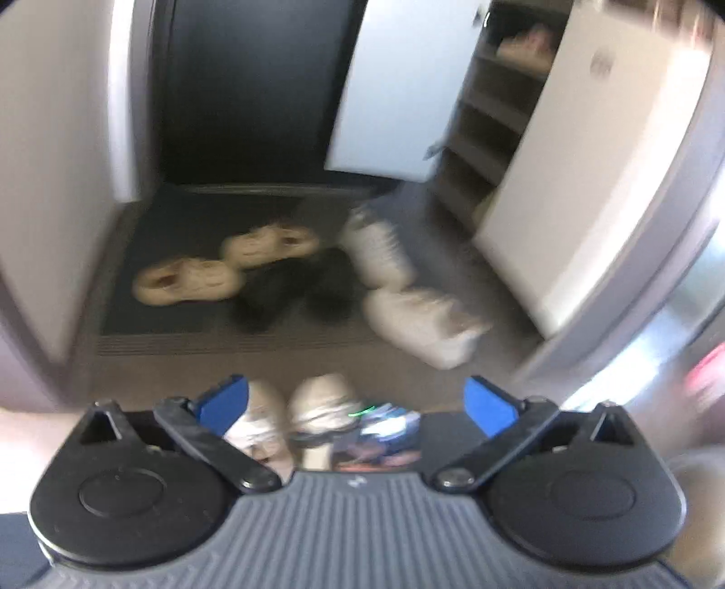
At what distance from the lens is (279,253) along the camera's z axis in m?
0.90

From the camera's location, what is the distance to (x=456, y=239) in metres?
1.20

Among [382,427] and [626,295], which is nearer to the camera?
[382,427]

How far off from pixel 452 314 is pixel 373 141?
654mm

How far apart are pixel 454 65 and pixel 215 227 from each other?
940 millimetres

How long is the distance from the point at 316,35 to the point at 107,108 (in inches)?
27.97

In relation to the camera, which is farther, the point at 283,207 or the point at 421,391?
the point at 283,207

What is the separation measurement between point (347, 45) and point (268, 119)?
39.3 cm

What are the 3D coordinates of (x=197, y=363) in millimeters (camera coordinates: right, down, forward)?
(-347, 135, 659)

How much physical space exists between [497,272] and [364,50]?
2.786 feet

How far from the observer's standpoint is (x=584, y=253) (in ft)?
2.11

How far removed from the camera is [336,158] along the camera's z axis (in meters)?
1.07

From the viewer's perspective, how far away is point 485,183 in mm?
1188

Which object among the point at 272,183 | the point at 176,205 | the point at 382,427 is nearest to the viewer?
the point at 382,427

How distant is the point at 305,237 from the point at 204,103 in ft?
2.09

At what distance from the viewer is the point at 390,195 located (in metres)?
1.31

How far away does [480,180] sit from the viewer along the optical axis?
1.20 m

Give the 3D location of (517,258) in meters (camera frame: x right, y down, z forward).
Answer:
(0.437, -0.115, 0.853)

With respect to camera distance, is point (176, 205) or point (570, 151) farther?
point (176, 205)

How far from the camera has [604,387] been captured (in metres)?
0.85

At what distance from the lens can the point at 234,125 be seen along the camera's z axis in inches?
40.89

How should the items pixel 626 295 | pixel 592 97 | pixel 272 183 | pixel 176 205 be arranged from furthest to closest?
1. pixel 272 183
2. pixel 176 205
3. pixel 626 295
4. pixel 592 97

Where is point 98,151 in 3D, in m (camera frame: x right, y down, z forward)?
(-0.684, -0.391, 0.623)
